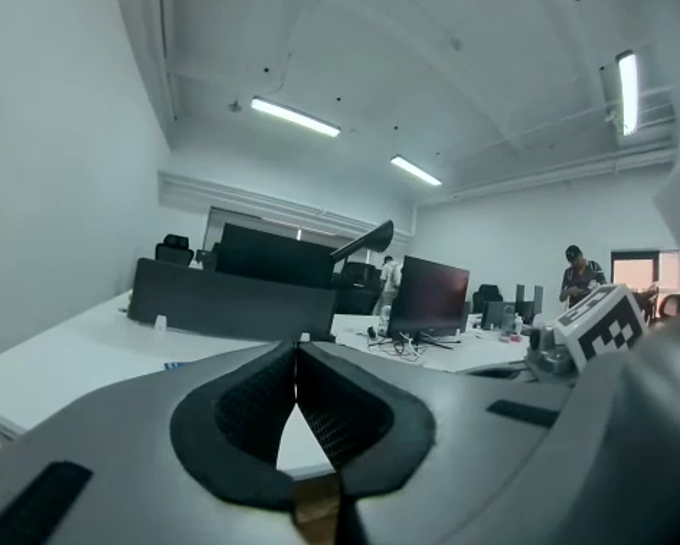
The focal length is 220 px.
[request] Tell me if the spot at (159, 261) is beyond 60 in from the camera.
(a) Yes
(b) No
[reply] b
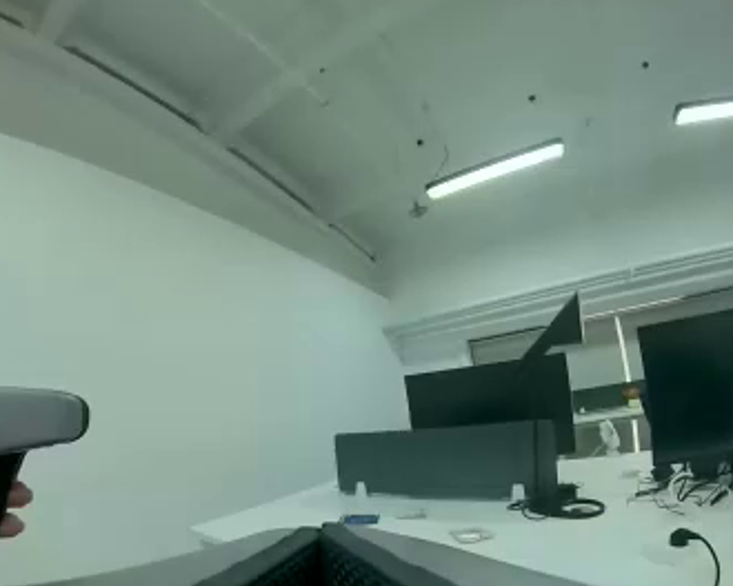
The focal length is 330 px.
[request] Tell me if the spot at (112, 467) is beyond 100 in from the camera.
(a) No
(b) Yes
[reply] a
